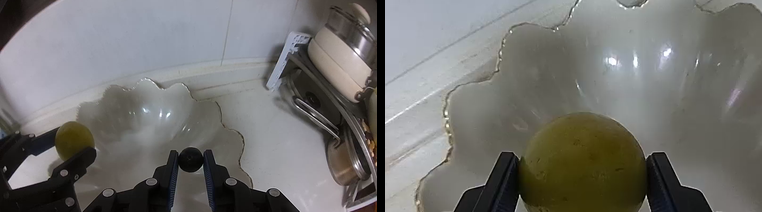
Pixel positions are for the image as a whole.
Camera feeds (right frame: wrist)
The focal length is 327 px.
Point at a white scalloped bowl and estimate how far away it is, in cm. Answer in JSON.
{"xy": [761, 56], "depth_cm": 21.9}
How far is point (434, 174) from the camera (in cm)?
16.1
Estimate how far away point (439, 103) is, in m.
0.236
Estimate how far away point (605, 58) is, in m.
0.241
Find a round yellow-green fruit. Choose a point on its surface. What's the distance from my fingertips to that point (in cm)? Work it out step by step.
Where the fingertips would meet: pixel (581, 160), depth: about 13.1 cm
Round yellow-green fruit: pixel (584, 176), depth: about 9.2 cm
Ahead = object depth - fingertip depth = 9.2 - 13.1 = -3.9 cm
Right of the fingertips: about 0.1 cm
Down from the fingertips: about -0.6 cm
Straight-line distance = sqrt(ahead^2 + right^2 + down^2) = sqrt((-3.9)^2 + 0.1^2 + (-0.6)^2) = 3.9 cm
